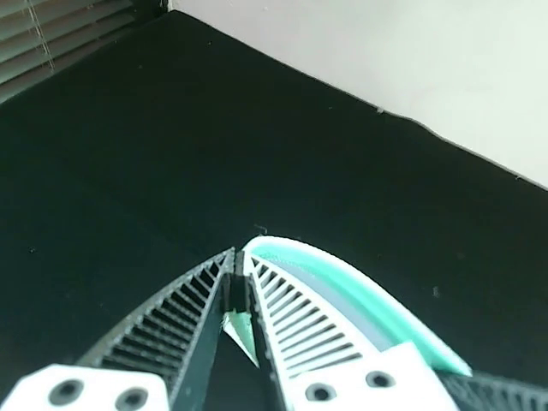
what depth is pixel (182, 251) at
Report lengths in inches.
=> 16.0 in
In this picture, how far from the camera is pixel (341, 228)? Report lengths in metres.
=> 0.445 m
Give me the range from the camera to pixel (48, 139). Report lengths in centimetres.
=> 46.3 cm
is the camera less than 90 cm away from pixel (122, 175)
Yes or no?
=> yes
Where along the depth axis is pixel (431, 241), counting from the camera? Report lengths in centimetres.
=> 44.9 cm
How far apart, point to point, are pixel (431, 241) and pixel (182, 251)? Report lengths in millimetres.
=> 280 mm
